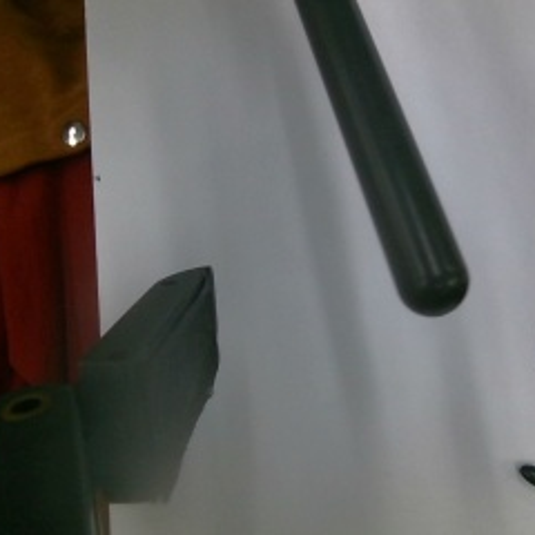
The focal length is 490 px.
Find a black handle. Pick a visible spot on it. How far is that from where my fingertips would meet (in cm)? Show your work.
Where the fingertips would meet: at (374, 294), depth ≈ 11.2 cm
Black handle: at (426, 264), depth ≈ 7.5 cm
Forward = object depth − fingertip depth = 7.5 − 11.2 = -3.7 cm
Right of the fingertips ≈ 0.5 cm
Down from the fingertips ≈ -0.7 cm
Total distance = √(forward² + right² + down²) = √((-3.7)² + 0.5² + (-0.7)²) = 3.8 cm
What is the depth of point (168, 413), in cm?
7.3
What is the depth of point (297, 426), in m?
0.172
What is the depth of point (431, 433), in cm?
16.5
